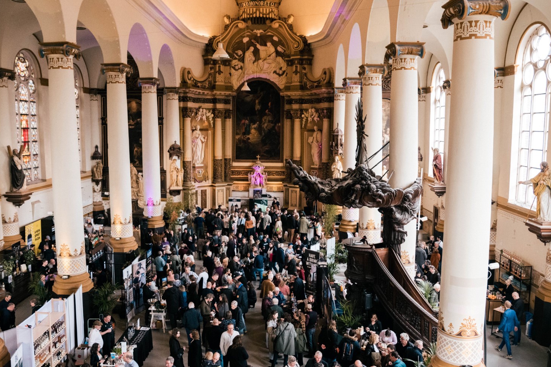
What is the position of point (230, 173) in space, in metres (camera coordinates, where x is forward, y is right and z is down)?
(24.80, -2.40, -0.53)

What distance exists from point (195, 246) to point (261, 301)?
5.68 metres

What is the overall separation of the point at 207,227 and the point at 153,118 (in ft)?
15.8

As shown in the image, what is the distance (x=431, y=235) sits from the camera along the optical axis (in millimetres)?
20173

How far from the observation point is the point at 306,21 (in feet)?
77.4

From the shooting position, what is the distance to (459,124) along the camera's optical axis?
6938 mm

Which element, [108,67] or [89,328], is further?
[108,67]

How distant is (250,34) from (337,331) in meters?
17.3

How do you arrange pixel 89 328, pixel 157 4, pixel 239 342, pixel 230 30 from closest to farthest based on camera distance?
pixel 239 342 < pixel 89 328 < pixel 157 4 < pixel 230 30

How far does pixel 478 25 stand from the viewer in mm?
6798

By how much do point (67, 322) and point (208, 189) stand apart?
1525 cm

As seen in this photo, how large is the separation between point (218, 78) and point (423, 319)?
59.3ft

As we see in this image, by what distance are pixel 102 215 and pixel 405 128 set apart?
14.9m

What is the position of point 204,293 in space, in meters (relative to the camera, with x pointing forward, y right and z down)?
(10.93, -1.66, 2.55)

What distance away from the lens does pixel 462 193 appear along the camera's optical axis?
22.9 ft

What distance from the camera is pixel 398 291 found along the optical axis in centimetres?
960

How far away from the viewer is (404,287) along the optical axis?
1039 cm

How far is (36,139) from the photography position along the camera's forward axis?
17947mm

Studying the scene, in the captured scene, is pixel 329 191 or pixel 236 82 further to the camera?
pixel 236 82

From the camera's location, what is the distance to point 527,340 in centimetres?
1124

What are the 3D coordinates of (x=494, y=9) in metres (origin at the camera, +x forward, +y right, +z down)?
(6.79, 3.08, -2.45)

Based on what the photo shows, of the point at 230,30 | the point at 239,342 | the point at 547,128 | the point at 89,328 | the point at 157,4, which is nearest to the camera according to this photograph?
the point at 239,342
